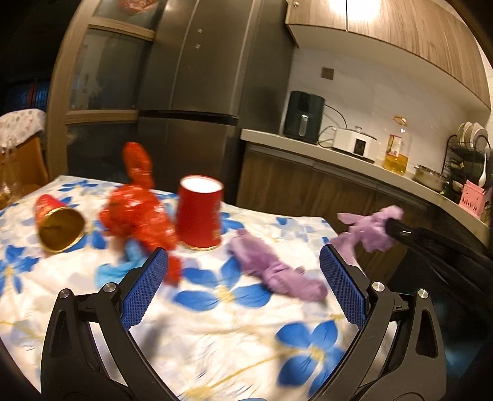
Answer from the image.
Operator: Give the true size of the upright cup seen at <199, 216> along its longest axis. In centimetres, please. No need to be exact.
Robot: About 10cm.
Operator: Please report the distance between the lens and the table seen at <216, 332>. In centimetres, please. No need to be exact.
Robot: 13cm from the camera.
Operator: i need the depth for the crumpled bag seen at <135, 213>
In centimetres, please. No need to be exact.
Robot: It's 16cm away.
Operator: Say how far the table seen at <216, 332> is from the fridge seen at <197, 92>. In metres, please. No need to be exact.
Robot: 0.87m
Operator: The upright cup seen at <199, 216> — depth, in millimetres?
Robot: 223mm or so.
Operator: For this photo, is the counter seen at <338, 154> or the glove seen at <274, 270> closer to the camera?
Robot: That's the glove.
